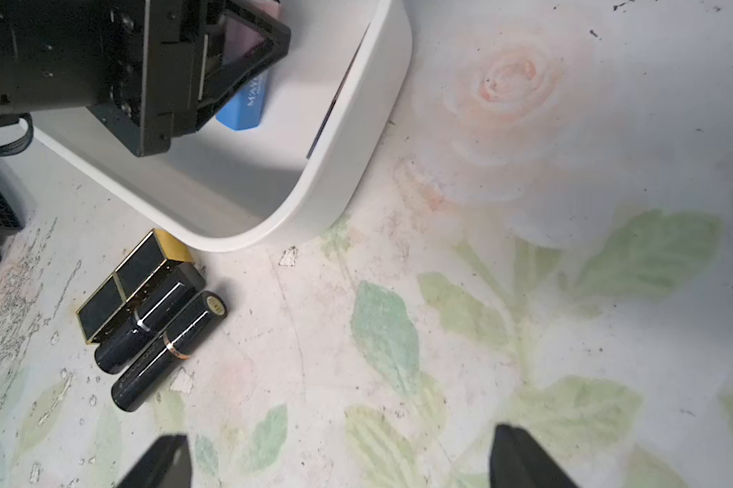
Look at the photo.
Prompt: For the TCP to reach the white storage box located at x=379, y=36, what translation is needed in the TCP frame? [inches] Answer in JSON. Positive means right and down and forward.
Response: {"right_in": 0.8, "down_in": -1.9, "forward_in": 5.5}

